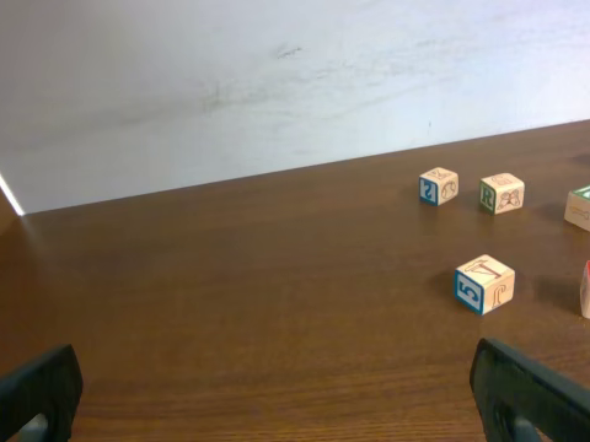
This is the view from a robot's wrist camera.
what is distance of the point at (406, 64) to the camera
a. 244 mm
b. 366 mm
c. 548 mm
c
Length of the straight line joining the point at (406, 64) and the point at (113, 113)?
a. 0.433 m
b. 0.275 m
a
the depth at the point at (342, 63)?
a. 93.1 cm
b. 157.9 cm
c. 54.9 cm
c
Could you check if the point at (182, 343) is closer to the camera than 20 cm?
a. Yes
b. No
b
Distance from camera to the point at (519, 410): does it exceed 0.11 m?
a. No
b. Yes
a
